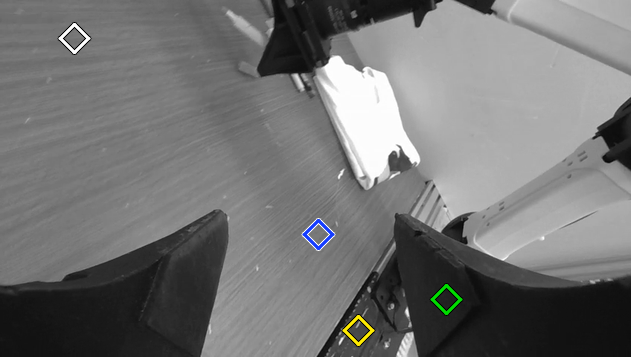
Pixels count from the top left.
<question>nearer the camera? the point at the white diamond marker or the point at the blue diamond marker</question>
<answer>the point at the white diamond marker</answer>
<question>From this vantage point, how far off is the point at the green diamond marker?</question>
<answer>approx. 90 mm</answer>
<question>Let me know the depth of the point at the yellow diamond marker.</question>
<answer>approx. 435 mm</answer>
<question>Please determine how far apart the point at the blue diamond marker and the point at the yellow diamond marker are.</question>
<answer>approx. 141 mm</answer>
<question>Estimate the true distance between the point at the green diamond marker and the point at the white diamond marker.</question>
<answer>approx. 367 mm</answer>
